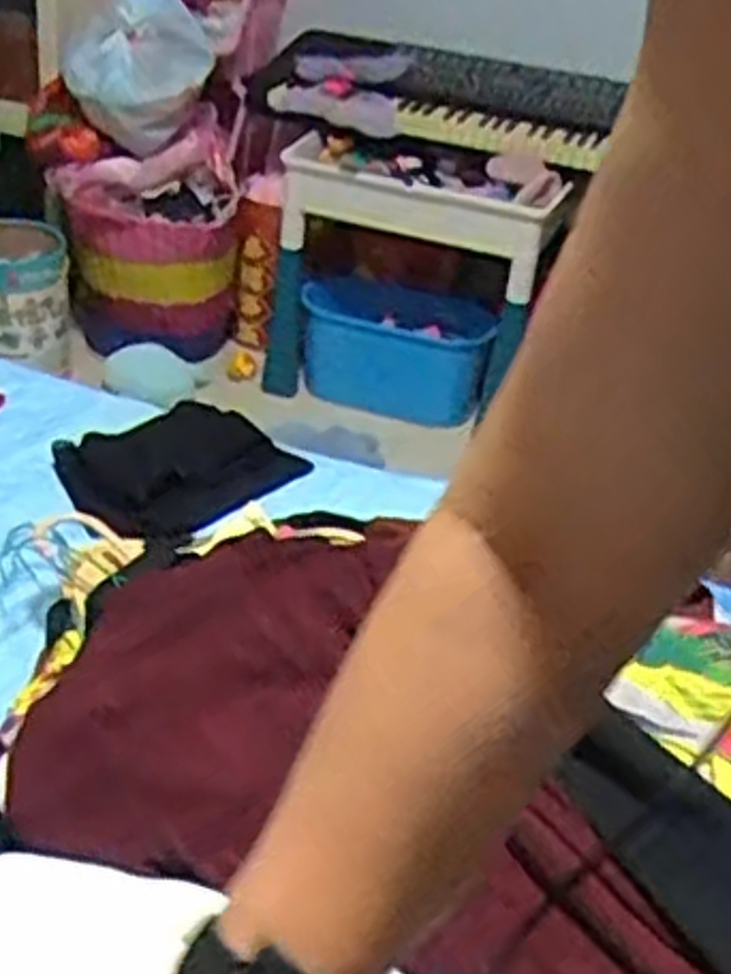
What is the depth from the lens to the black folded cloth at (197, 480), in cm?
122.1
